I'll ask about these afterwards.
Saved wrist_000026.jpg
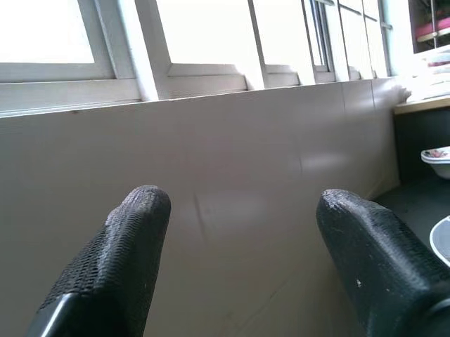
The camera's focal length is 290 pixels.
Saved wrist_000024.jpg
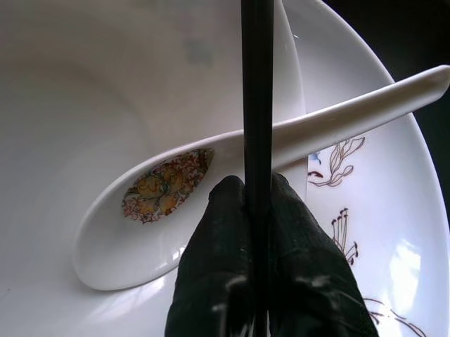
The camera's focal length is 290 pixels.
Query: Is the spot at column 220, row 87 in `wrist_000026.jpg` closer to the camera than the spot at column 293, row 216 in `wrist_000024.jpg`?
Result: no
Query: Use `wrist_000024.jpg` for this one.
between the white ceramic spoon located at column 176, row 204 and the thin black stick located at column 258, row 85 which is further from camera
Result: the white ceramic spoon
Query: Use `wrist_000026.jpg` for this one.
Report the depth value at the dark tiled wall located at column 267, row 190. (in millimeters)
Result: 350 millimeters
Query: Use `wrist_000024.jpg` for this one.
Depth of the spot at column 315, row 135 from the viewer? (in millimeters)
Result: 98 millimeters
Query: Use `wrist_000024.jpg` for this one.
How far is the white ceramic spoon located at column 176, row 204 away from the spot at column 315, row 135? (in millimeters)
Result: 60 millimeters
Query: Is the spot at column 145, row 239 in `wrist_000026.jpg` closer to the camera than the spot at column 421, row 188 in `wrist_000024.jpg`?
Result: yes
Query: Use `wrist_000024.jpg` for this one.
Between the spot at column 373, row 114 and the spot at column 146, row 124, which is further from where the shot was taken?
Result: the spot at column 146, row 124
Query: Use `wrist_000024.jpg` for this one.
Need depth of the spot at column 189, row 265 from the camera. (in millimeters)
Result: 62 millimeters
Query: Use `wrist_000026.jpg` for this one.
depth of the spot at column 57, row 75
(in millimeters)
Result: 266 millimeters
